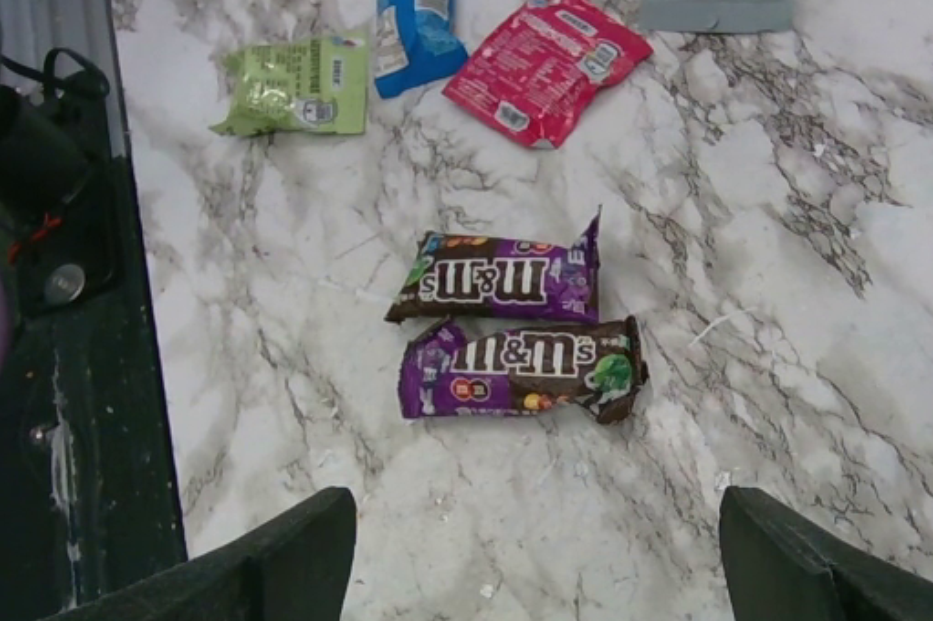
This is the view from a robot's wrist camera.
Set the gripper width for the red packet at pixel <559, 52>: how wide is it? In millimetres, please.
Approximately 101 millimetres.
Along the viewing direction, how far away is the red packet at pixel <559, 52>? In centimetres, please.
Approximately 43.4 centimetres.
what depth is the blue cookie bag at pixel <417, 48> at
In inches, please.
Approximately 17.6 inches.
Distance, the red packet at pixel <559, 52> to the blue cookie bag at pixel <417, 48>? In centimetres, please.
Approximately 9.0 centimetres.
